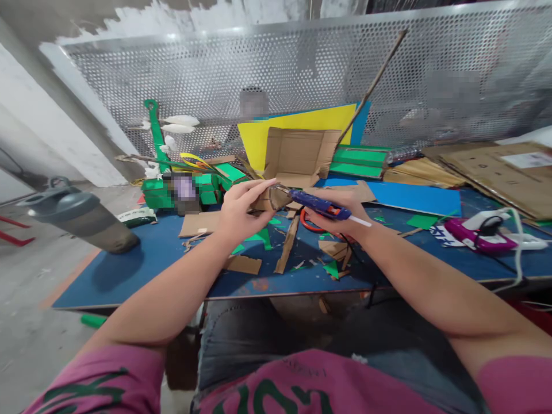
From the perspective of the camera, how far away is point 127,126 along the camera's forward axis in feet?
1.822

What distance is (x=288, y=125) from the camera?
2.011ft

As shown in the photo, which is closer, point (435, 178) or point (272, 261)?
point (272, 261)

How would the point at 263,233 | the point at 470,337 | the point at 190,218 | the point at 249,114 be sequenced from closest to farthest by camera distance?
1. the point at 470,337
2. the point at 263,233
3. the point at 190,218
4. the point at 249,114

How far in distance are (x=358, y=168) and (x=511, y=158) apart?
1.489ft

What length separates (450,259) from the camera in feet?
1.288

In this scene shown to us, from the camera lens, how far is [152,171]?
19.93 inches

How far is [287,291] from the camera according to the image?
33.0 centimetres

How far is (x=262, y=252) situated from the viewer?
1.317 ft

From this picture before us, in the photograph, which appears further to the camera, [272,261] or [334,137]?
[334,137]

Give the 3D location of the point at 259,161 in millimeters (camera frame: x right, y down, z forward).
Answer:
(-64, -216, 648)

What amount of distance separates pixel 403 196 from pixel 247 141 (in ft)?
1.763

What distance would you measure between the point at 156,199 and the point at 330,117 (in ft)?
2.089

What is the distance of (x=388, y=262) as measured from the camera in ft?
1.000

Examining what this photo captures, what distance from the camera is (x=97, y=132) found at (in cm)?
187.1

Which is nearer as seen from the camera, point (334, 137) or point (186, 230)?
point (186, 230)

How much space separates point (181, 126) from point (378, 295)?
851 millimetres

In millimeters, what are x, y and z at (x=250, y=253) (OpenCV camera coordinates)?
(-58, 138, 400)

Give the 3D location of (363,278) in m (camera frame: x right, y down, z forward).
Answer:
(0.159, 0.175, 0.344)

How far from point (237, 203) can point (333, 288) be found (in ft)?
0.882

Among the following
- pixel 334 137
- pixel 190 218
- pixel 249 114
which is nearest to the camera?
pixel 190 218

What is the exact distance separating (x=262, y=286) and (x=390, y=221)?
37.3 cm

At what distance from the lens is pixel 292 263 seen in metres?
0.375
